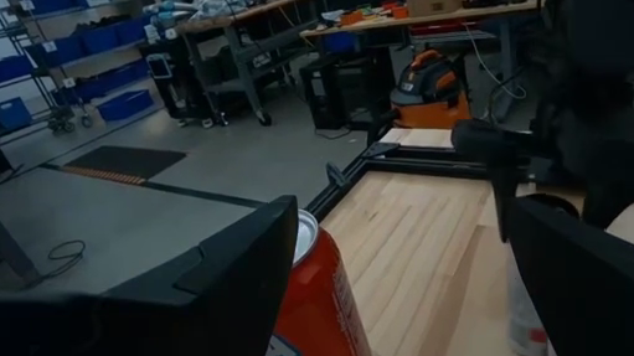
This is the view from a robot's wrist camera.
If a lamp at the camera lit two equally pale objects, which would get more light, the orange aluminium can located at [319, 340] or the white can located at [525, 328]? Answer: the orange aluminium can
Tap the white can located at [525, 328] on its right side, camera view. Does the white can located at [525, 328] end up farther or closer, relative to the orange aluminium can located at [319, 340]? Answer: closer
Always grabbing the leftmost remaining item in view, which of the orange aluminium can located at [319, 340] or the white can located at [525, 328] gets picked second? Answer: the white can
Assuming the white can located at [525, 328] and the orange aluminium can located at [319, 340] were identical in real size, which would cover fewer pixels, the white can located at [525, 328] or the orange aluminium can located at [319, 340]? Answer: the white can
